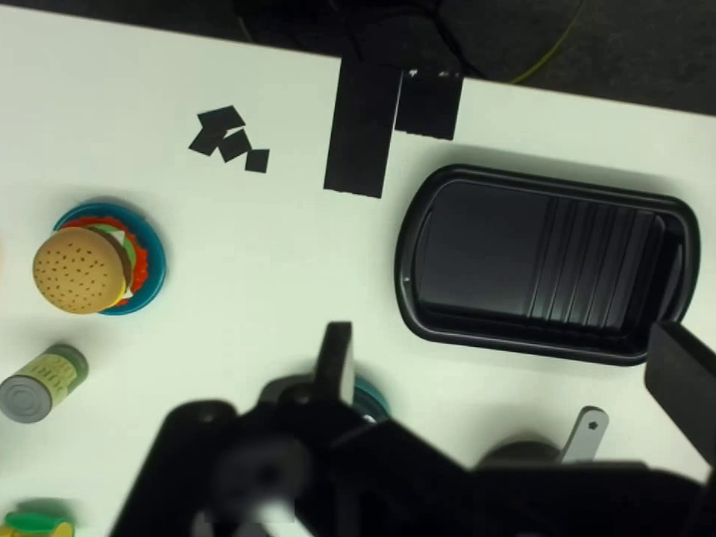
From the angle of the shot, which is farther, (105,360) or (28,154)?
(105,360)

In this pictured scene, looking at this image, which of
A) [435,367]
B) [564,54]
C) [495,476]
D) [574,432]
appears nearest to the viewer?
[495,476]

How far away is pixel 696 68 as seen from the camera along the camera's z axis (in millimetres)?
1169

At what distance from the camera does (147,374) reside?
1.705 ft

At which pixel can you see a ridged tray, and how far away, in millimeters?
(479,246), 474 millimeters

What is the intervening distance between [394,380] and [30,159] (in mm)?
364

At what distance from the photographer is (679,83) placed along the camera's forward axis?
3.863 feet

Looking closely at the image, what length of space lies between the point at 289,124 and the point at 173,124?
94 mm

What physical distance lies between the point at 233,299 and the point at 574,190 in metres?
0.31

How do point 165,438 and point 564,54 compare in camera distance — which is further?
point 564,54

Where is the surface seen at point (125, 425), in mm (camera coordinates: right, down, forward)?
(-220, 150, 535)

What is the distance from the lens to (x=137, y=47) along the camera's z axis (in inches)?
17.41

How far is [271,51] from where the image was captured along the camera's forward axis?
44.0 centimetres

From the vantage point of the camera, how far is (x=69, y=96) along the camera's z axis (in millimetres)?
454

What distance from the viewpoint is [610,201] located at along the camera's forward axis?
43.8 centimetres

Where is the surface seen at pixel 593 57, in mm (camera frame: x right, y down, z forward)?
(516, -462, 1171)

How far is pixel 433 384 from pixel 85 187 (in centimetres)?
35.0

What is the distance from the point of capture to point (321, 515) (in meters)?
0.11
